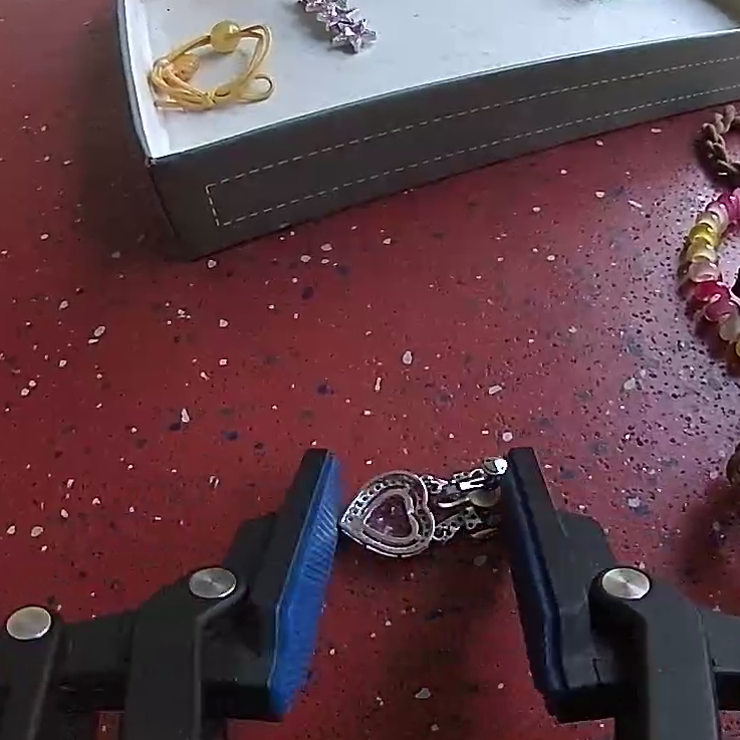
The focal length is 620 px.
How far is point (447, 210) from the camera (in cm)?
18.0
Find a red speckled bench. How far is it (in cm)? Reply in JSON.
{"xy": [33, 385], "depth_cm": 14.5}
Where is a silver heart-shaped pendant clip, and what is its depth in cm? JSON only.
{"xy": [405, 510], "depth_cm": 12.3}
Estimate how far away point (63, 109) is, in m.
0.224
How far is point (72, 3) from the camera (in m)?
0.298
